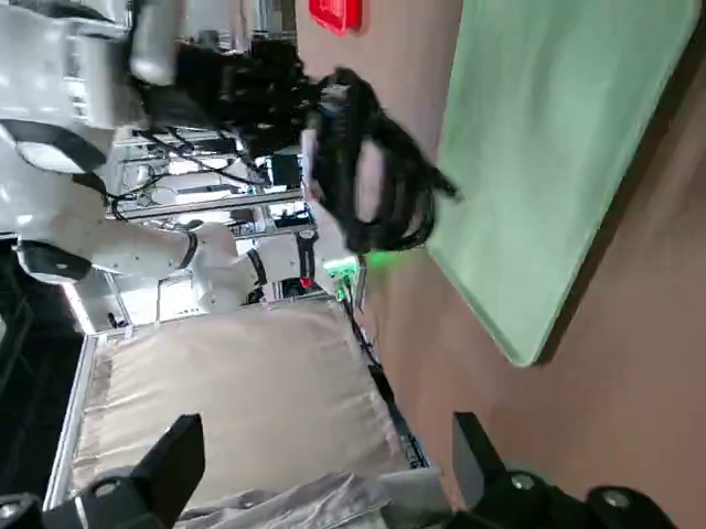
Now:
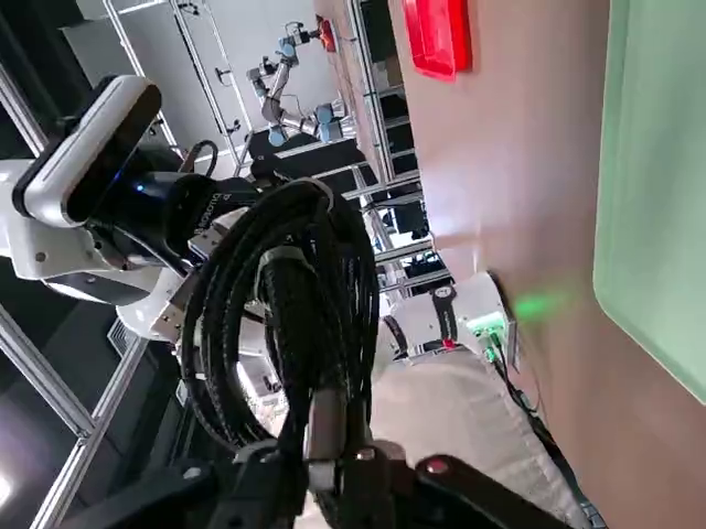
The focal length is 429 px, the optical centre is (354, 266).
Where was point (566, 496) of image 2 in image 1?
[388, 424]
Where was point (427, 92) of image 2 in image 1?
[319, 41]
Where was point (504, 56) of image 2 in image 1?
[388, 22]
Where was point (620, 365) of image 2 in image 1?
[436, 298]
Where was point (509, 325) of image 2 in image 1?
[359, 270]
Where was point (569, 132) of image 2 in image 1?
[427, 101]
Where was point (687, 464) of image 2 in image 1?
[466, 369]
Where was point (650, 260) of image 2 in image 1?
[465, 212]
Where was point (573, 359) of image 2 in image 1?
[405, 297]
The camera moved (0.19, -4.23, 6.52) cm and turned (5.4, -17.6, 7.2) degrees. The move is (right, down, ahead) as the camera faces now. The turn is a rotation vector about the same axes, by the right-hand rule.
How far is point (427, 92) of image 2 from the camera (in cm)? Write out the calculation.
In image 1: (319, 41)
Lens distortion: small
Without the rotation = (319, 41) rotated by (-5.4, 17.6, -7.2) degrees = (426, 86)
Shift in y = 86 - 92 = -6 px, too small to triangulate
Depth ~ 110.1 cm
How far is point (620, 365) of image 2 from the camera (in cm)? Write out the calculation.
In image 1: (436, 298)
Lens distortion: small
Without the rotation = (436, 298) rotated by (-5.4, 17.6, -7.2) degrees = (595, 325)
Shift in y = 325 - 365 = -40 px
Pixels from centre = 325 - 266 = 59 px
Depth = (focal length * move down - pixels from centre * move ahead) / shift = (429 * (-4.23) - 59 * 6.52) / (-40) = (-1814.67 - 384.68) / (-40) = -2199.35 / (-40) = 55.0 cm
